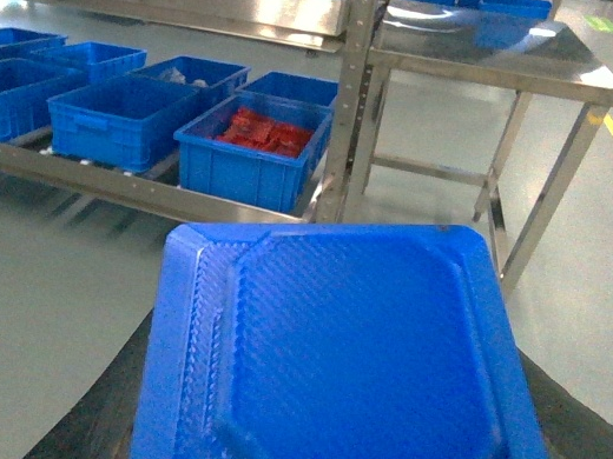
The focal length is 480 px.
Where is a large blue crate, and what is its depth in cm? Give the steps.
Location: (307, 341)
Edges: (150, 341), (514, 341)
Size in pixels = 514 − 150 = 364 px
True size ≈ 5.0 cm
Depth = focal length × true size / size in pixels = 480 × 5.0 / 364 = 6.6 cm
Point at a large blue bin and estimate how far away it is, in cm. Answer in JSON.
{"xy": [262, 179], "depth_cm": 122.7}
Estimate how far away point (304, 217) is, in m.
1.226
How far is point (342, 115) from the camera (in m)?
1.156
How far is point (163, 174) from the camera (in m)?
1.388
